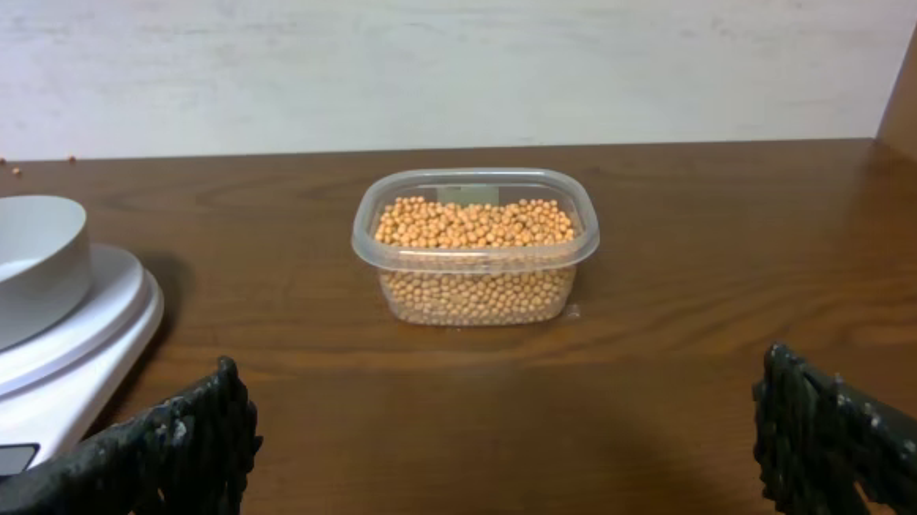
quick check: the bowl at (41, 237) left or right of the tool tip
Options: left | right
left
Robot, is the white scale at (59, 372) under 7.4 inches from your finger tips?
Options: Yes | No
No
How far from the camera would you say the bowl at (41, 237) is?
Options: 13.0 inches | 7.7 inches | 22.2 inches | 4.5 inches
13.0 inches
